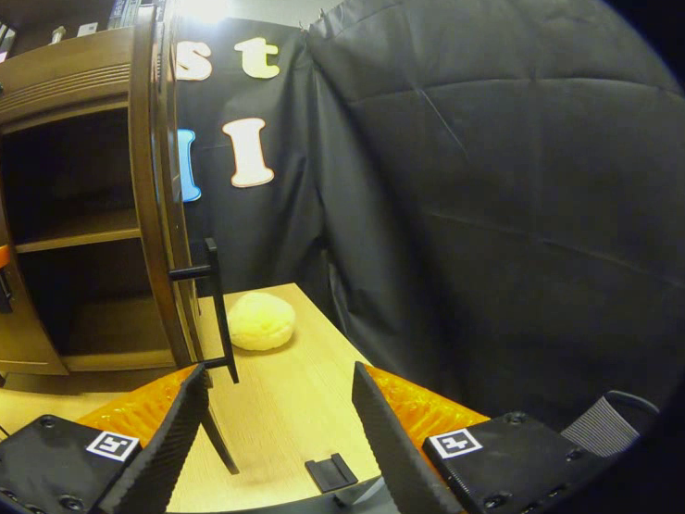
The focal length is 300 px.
* **the light wooden table at pixel column 296, row 404 vs point column 315, row 369 farther:** point column 315, row 369
* **the light wooden table at pixel column 296, row 404 → point column 353, row 147 length:** 1.021 m
* **depth order point column 389, row 283 vs point column 212, row 168 - farther:** point column 389, row 283
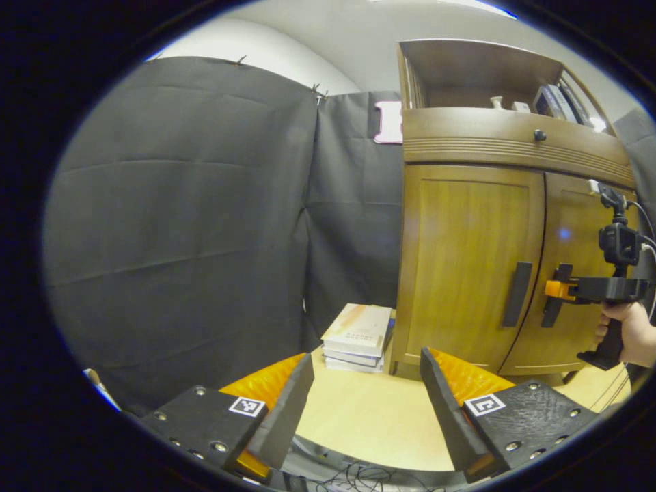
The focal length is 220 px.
* **point column 203, row 227 vs the shoe cabinet at pixel column 475, row 259 farther:** point column 203, row 227
* **the shoe cabinet at pixel column 475, row 259 → point column 447, row 111 length:** 0.352 m
* **depth order point column 344, row 98 vs point column 447, row 111 - farther:** point column 344, row 98
